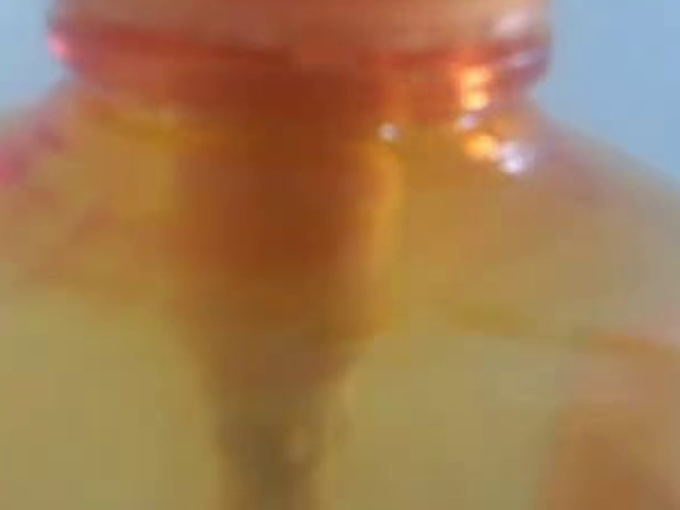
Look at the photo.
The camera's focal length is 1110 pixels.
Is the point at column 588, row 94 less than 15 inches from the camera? no
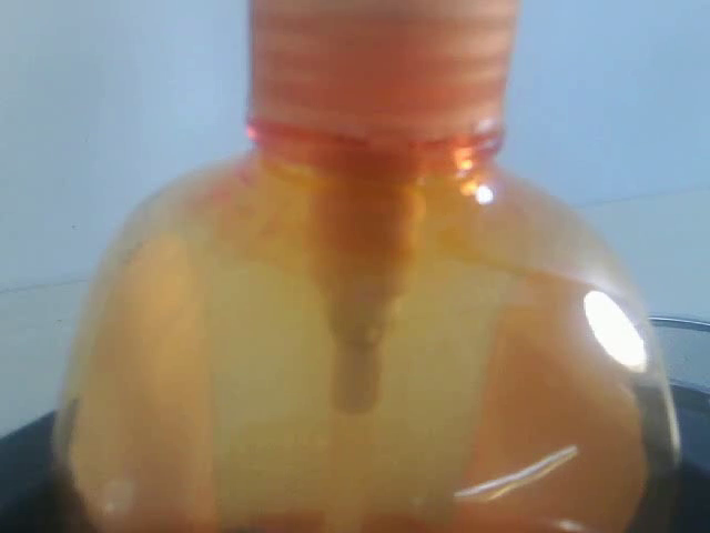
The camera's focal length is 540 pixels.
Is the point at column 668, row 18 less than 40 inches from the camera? yes
